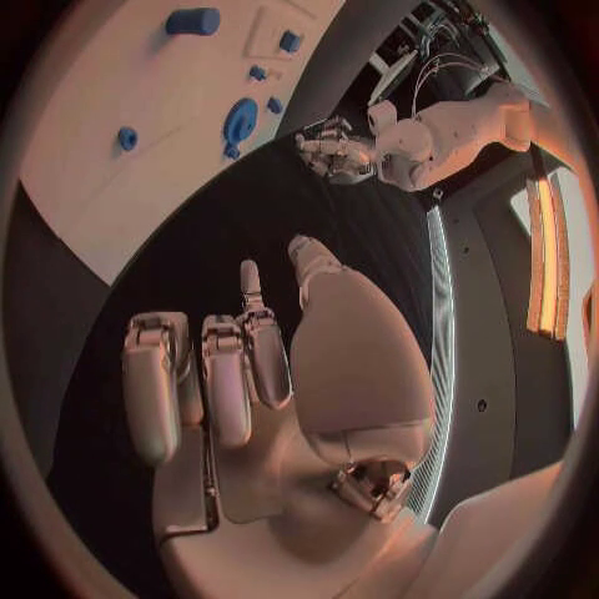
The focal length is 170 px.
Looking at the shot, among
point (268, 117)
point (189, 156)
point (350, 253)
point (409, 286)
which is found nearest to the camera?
point (189, 156)

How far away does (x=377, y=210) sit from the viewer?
119.9 centimetres

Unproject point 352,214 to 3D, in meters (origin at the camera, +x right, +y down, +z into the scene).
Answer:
(0.375, -0.444, 1.004)

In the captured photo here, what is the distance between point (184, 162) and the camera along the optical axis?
15.6 cm

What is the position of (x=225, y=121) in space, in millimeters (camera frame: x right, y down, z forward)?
(-93, -191, 166)

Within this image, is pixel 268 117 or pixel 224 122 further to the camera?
pixel 268 117

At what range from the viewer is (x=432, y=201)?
2.027 meters

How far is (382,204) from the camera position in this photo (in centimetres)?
127.3

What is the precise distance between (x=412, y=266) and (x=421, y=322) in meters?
0.423

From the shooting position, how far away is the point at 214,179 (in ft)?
0.790

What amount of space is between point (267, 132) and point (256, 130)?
1.97 inches

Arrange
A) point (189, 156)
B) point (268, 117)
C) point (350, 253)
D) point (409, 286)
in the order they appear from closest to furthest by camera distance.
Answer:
1. point (189, 156)
2. point (268, 117)
3. point (350, 253)
4. point (409, 286)

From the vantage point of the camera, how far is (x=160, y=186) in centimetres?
14.4

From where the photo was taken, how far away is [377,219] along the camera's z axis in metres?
1.164

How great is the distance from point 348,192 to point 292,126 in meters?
0.826

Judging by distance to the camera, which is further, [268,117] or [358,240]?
[358,240]

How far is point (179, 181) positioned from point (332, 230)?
2.672 ft

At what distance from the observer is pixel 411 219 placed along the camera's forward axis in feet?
5.228

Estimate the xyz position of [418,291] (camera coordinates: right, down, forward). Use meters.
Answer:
(1.155, -0.060, 1.323)

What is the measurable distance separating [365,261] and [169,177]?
3.320 feet

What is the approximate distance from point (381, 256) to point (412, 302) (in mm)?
481

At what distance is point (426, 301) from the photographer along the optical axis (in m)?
1.384

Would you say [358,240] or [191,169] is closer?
[191,169]
